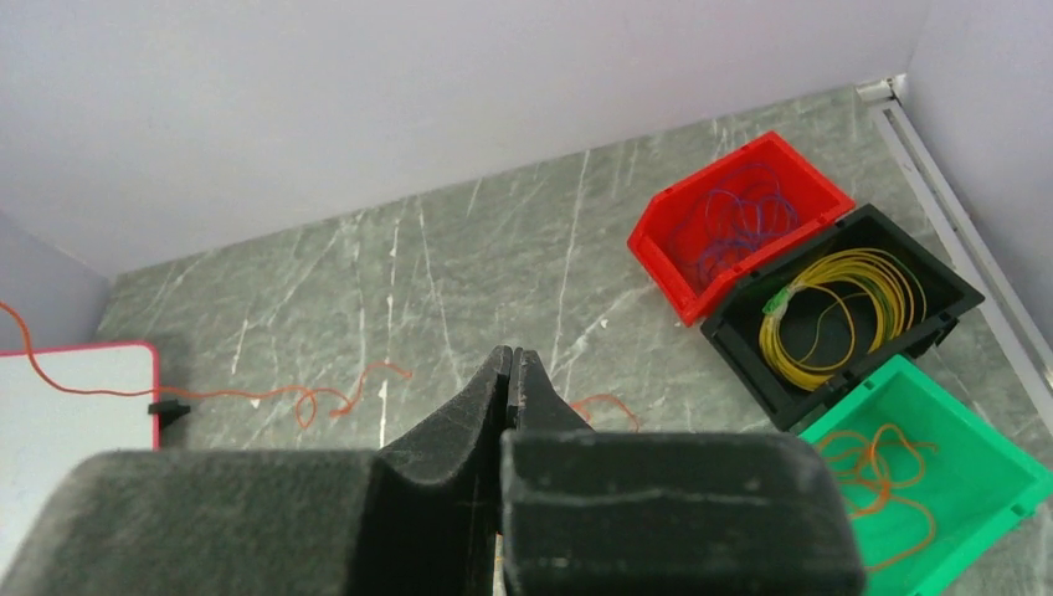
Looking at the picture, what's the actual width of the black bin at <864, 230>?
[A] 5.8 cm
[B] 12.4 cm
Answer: B
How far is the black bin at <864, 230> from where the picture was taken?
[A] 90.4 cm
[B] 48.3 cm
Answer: B
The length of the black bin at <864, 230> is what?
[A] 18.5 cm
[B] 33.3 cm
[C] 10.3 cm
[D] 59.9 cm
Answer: A
